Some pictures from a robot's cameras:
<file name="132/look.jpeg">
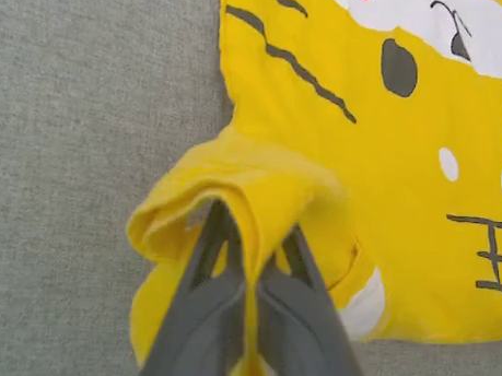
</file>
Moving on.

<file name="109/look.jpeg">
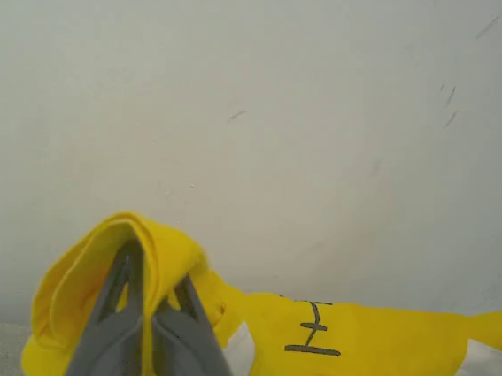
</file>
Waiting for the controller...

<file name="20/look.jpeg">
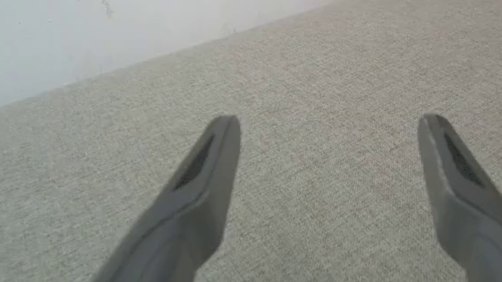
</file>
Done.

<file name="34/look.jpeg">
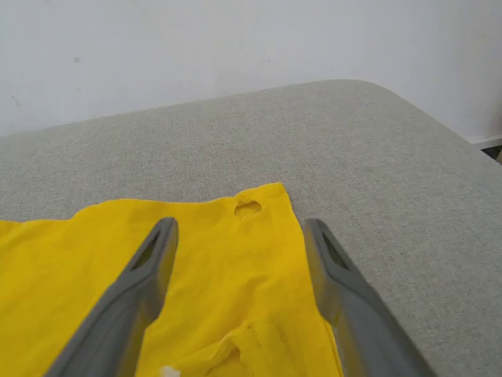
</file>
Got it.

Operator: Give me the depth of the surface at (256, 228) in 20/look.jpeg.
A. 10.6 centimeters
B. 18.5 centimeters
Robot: B
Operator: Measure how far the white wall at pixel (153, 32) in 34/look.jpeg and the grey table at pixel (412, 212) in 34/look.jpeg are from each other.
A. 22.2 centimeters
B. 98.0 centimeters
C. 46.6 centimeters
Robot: C
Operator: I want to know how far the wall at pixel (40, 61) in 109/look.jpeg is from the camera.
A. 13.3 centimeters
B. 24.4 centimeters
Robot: B
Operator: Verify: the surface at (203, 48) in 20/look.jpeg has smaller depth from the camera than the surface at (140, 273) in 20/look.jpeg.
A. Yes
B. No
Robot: B
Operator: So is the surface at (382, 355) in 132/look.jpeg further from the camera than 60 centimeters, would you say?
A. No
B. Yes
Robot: A
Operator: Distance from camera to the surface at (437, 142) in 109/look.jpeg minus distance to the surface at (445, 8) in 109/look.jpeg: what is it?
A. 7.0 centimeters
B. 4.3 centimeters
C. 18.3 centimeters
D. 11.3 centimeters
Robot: A
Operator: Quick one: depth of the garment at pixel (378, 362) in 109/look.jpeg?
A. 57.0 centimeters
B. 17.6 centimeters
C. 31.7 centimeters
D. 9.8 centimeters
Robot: C
